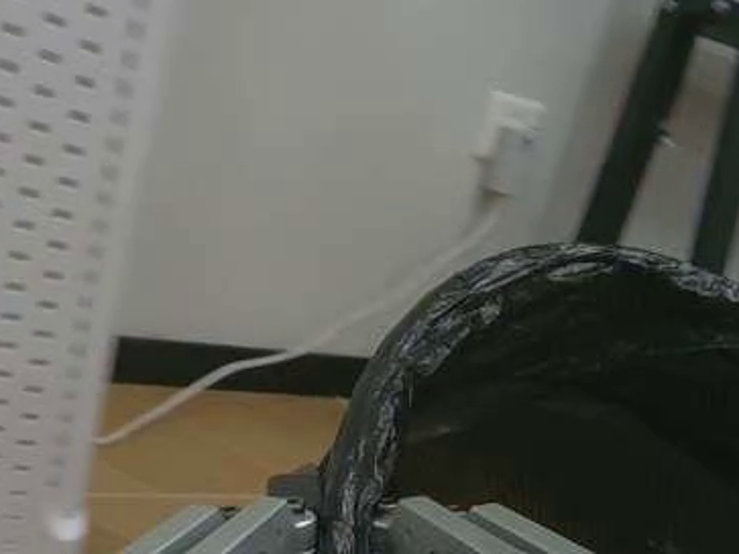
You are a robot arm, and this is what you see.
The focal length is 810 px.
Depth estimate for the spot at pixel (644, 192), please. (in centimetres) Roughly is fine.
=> Roughly 120 cm from the viewpoint.
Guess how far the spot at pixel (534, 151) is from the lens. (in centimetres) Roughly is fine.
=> The depth is 108 cm.
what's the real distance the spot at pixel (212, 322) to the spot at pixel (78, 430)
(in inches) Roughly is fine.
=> 21 in
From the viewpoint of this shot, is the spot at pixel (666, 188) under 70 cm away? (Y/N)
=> N
